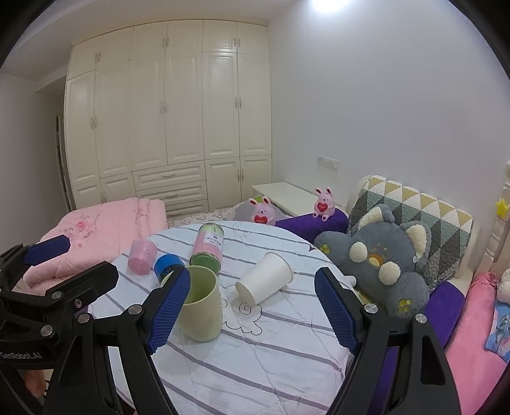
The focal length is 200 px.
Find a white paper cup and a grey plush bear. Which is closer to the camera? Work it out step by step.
White paper cup: at (271, 273), depth ≈ 32.4 cm
Grey plush bear: at (385, 254), depth ≈ 64.1 cm
Depths: 32.4 < 64.1
Closer: white paper cup
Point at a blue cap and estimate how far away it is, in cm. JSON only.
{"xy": [169, 260], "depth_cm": 34.8}
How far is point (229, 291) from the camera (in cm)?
35.5
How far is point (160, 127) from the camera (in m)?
1.675
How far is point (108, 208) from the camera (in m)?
1.209
